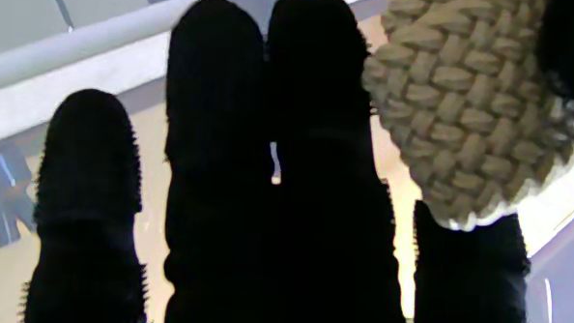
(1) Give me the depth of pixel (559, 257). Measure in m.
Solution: approx. 0.687m
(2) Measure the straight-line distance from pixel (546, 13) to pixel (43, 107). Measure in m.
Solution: approx. 0.311m
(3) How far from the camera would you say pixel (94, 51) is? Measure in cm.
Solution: approx. 33.4cm
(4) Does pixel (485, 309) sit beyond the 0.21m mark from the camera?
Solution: no
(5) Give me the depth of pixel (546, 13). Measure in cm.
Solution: approx. 7.8cm
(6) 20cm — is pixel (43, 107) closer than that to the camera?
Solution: no
